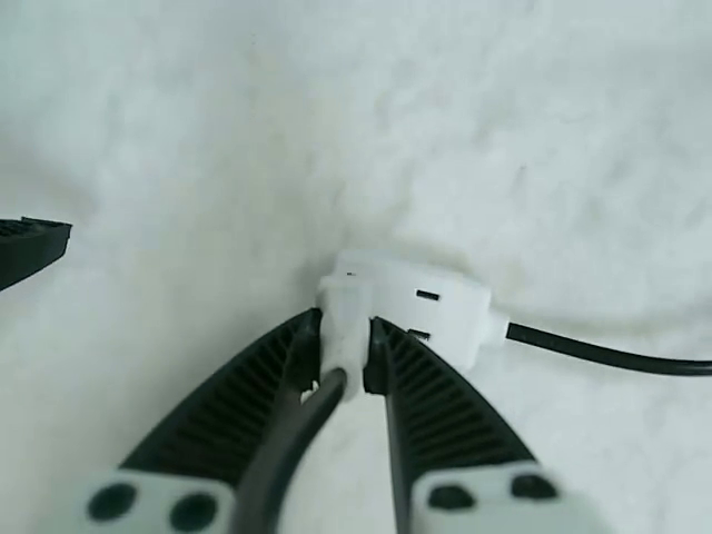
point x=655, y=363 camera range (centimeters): 15.7
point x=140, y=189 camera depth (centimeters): 20.0
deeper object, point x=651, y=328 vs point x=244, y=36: point x=244, y=36
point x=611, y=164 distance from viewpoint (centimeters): 17.2
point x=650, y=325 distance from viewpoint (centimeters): 16.4
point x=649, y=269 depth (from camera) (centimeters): 16.6
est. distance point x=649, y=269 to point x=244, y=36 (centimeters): 17.2
